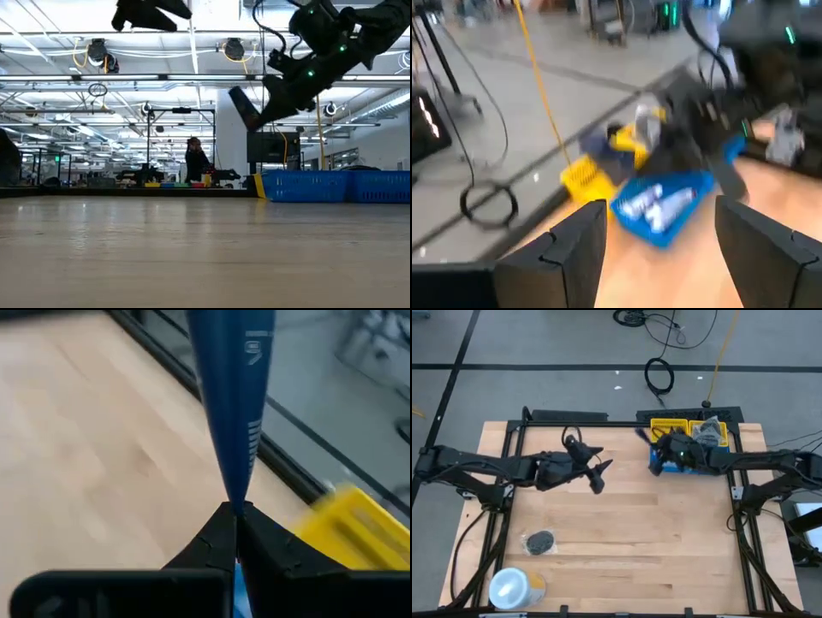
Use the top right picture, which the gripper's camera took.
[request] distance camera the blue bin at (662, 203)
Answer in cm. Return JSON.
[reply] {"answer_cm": 48}
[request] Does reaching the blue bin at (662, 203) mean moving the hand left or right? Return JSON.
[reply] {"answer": "right"}
